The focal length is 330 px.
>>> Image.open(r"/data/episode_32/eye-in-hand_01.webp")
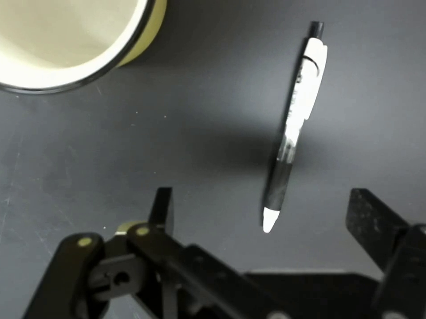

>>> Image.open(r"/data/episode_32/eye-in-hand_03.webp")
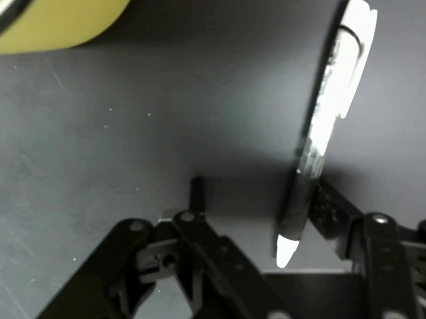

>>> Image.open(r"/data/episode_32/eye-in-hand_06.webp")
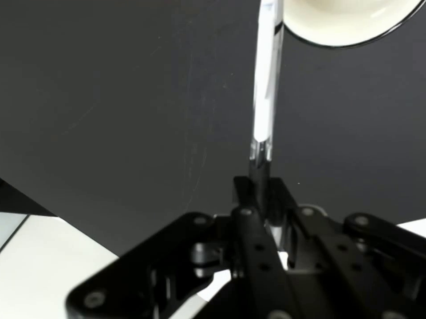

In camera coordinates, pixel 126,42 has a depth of 37 centimeters.
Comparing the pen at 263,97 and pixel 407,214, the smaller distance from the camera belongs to the pen at 263,97.
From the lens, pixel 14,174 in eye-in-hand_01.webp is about 22 centimeters away.
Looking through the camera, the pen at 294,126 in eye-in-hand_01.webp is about 22 centimeters away.
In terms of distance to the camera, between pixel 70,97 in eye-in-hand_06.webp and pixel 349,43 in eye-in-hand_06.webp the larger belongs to pixel 70,97 in eye-in-hand_06.webp.
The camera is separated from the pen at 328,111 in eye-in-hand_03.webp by 16 centimeters.
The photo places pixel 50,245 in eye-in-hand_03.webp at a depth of 18 centimeters.
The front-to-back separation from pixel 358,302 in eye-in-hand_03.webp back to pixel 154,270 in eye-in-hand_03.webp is 3 centimeters.
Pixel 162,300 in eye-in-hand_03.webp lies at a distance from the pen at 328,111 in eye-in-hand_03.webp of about 14 centimeters.
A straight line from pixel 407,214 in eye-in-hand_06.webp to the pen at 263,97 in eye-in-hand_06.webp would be 40 centimeters long.
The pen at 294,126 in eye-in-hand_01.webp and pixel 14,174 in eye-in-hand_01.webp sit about 19 centimeters from each other.
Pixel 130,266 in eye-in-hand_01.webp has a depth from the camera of 11 centimeters.
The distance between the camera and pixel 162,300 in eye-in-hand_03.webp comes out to 20 centimeters.
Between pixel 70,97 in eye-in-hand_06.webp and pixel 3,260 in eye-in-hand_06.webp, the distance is 111 centimeters.
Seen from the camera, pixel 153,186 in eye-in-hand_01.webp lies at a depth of 23 centimeters.
